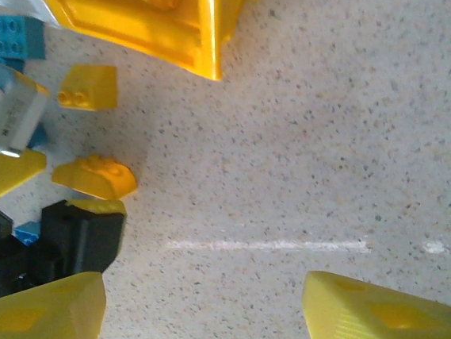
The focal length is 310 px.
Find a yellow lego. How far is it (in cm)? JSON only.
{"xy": [89, 85], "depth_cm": 22.1}
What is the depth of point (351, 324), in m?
0.065
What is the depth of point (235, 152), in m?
0.220
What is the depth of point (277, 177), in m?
0.214
